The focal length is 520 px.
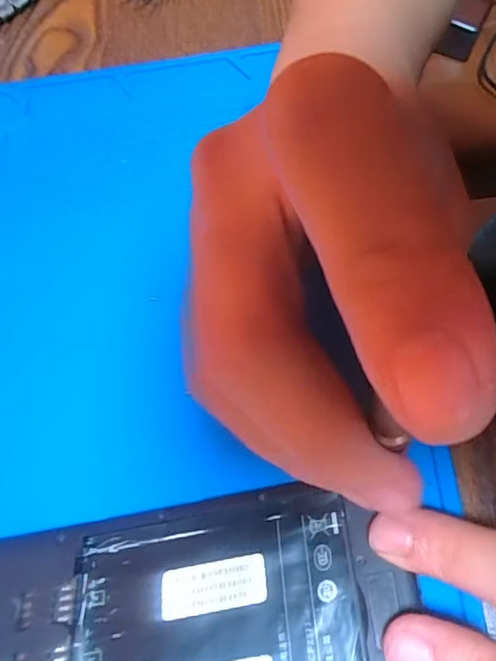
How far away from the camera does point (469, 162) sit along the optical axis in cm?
59.8

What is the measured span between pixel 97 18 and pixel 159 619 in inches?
12.79

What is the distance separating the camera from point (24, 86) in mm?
305

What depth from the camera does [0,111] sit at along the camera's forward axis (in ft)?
0.980

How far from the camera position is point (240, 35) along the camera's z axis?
295 millimetres

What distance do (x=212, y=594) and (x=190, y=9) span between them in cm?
31.2

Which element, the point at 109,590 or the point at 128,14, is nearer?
the point at 109,590

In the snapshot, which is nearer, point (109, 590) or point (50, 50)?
point (109, 590)

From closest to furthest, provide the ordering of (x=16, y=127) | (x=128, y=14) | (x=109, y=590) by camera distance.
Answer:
1. (x=109, y=590)
2. (x=16, y=127)
3. (x=128, y=14)

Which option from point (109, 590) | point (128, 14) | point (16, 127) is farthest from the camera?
point (128, 14)

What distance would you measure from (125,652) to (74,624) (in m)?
0.017

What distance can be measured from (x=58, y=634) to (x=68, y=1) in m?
0.346

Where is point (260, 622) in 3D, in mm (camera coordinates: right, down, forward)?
(6, 82, 158)

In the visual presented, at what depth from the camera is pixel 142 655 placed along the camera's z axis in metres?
0.164

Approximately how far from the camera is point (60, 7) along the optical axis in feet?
1.107

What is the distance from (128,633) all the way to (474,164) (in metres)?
0.610

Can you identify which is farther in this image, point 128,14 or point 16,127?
point 128,14

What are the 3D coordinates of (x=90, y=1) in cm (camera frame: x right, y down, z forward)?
(-9.6, -21.1, 33.7)

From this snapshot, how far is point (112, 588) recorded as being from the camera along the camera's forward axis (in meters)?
0.173

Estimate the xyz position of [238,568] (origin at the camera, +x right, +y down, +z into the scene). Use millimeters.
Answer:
(0, 70, 166)

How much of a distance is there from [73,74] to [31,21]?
0.242 feet

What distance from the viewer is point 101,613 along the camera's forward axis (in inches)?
6.74

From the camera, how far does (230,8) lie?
0.309m
